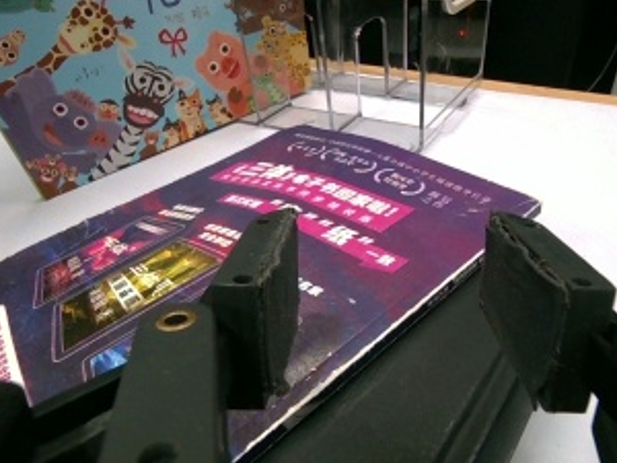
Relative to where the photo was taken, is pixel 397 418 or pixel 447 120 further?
pixel 447 120

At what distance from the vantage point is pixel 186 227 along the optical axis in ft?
0.741

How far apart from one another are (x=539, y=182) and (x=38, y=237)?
1.094ft

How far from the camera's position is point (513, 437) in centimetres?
13.5

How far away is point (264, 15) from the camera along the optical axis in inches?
16.00

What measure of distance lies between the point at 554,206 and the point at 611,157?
83 mm

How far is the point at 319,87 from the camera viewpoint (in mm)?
475

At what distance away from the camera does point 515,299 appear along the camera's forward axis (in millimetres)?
85

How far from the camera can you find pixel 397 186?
219 millimetres

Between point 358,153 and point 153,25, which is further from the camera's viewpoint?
point 153,25

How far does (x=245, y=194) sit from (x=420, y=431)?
0.500 feet

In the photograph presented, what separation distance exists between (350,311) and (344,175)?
9.6cm

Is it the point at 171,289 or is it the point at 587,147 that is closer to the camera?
the point at 171,289

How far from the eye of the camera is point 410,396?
0.138m

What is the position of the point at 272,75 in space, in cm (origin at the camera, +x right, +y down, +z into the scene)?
(-3.3, -14.9, 43.1)

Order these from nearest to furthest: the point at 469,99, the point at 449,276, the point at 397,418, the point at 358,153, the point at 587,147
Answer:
1. the point at 397,418
2. the point at 449,276
3. the point at 358,153
4. the point at 587,147
5. the point at 469,99

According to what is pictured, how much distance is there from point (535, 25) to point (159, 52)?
1532mm

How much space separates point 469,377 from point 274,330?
0.086 meters

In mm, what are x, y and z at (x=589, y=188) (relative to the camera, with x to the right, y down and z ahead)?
(183, -28, 273)

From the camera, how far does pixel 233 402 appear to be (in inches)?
3.18

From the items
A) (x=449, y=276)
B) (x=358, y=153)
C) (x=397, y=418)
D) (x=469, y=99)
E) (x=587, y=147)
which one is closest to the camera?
(x=397, y=418)

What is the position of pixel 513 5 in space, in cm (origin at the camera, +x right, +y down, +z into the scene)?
(72.7, -80.5, 151.0)

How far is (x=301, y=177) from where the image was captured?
244 mm
